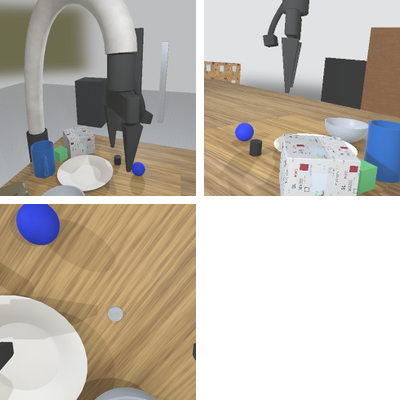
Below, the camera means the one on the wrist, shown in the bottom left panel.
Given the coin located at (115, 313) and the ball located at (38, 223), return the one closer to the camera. The ball.
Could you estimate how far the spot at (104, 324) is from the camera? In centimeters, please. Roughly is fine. Around 22 centimeters.
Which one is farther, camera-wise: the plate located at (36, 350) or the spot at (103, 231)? The plate located at (36, 350).
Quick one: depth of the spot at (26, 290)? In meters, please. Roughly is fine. Around 0.22 meters.
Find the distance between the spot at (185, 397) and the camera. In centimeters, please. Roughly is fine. Around 24 centimeters.
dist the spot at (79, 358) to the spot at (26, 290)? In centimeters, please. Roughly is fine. Around 10 centimeters.
